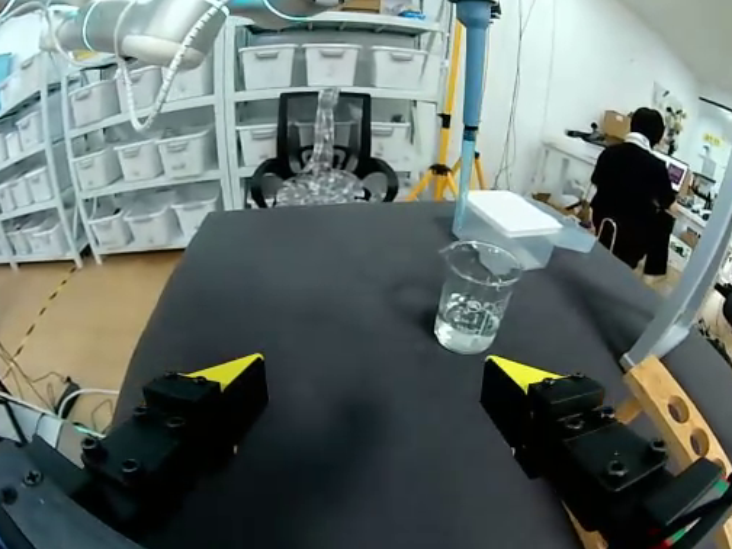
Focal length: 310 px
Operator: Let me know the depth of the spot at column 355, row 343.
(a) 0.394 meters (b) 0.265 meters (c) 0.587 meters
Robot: b
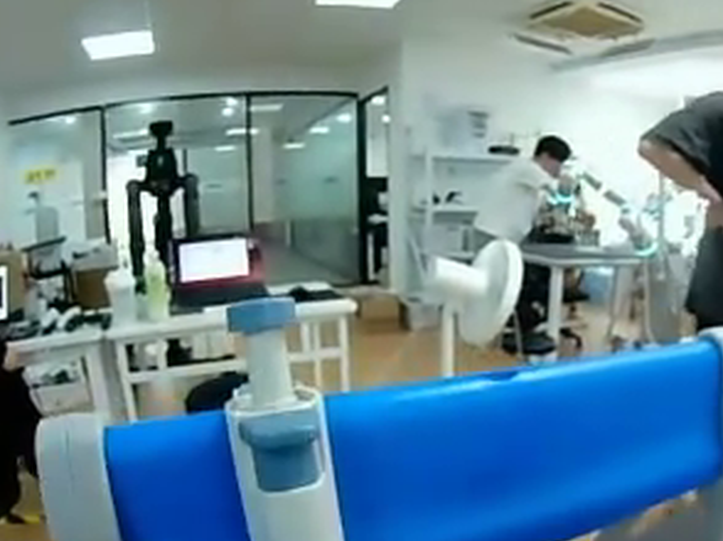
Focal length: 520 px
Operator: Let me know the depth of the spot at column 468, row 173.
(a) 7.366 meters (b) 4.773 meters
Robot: b
